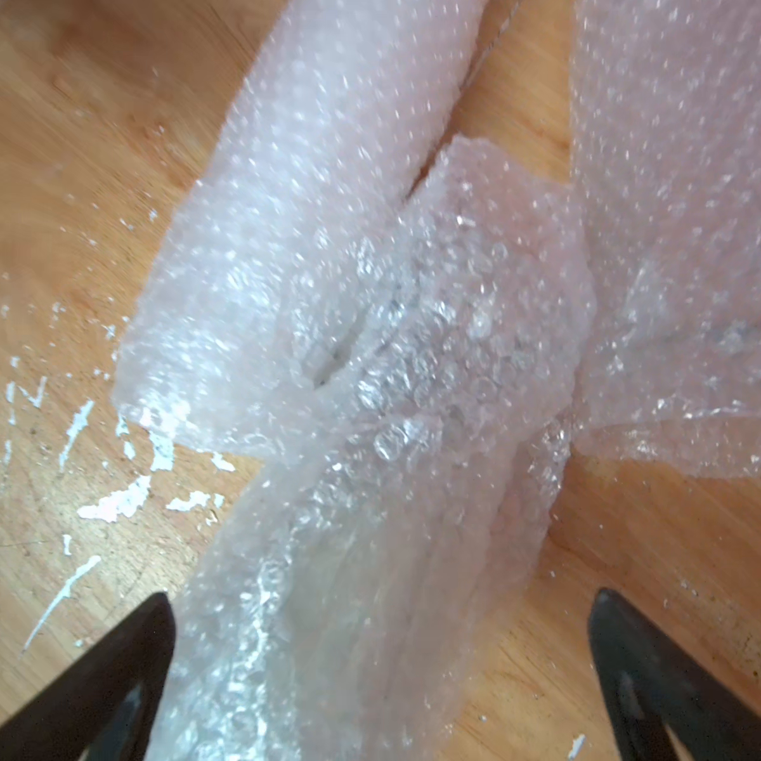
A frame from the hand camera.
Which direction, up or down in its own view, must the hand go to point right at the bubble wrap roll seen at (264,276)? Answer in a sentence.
It's up.
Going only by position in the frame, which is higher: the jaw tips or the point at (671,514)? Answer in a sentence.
The point at (671,514) is higher in the frame.
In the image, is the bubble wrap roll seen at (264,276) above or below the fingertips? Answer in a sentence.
The bubble wrap roll seen at (264,276) appears above the fingertips in the image.
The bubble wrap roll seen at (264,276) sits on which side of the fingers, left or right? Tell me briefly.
Left, I think.
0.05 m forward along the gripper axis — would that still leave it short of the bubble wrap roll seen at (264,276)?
Yes.
